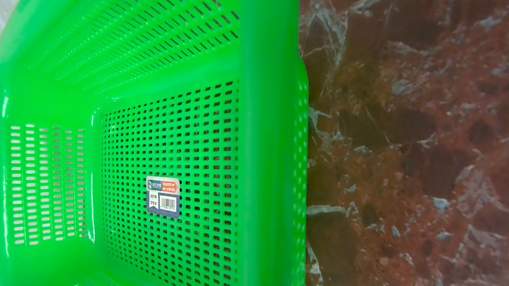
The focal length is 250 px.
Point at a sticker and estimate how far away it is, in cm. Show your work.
Location: (164, 188)
Opposite edges: (163, 177), (163, 215)
Size in pixels = 215 - 177 = 38 px
Actual size: about 3.1 cm
Depth = focal length * actual size / size in pixels = 250 * 3.1 / 38 = 20.4 cm
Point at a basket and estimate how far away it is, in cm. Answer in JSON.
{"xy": [151, 87], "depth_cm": 21.8}
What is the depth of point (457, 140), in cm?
11.2
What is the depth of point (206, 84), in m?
0.18
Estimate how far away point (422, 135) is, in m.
0.12
